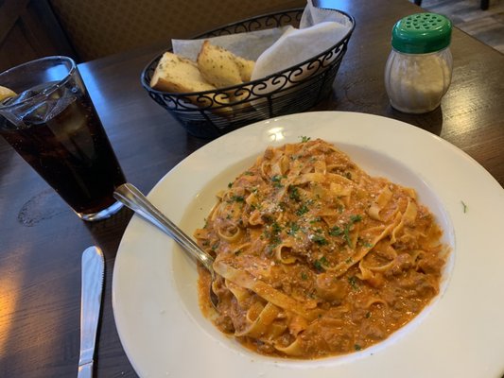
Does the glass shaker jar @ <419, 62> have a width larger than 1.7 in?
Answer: Yep
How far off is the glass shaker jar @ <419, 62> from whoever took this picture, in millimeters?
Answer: 587 mm
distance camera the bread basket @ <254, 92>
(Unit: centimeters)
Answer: 62.8 cm
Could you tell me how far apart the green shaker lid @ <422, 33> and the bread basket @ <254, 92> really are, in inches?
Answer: 7.1 in
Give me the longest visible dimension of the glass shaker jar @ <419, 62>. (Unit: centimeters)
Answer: 10.2 cm
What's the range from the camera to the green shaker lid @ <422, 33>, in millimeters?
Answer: 556 mm
